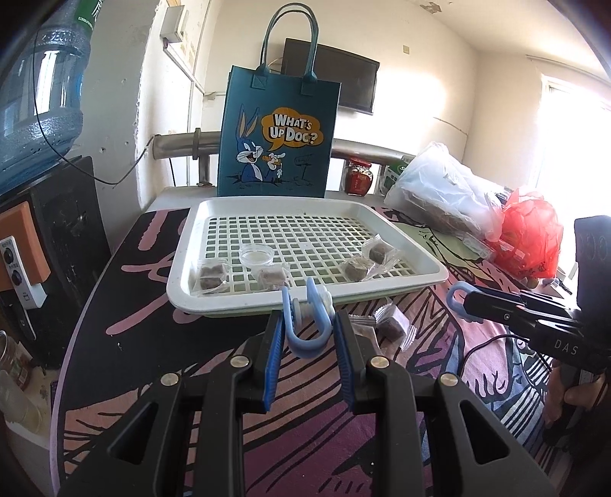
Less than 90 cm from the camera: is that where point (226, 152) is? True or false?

true

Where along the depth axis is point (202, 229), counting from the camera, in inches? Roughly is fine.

12 in

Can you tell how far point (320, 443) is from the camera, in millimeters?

118 mm

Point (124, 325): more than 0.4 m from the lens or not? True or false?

false

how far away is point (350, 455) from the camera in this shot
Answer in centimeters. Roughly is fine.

11 cm

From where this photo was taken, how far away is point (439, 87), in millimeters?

1559 mm

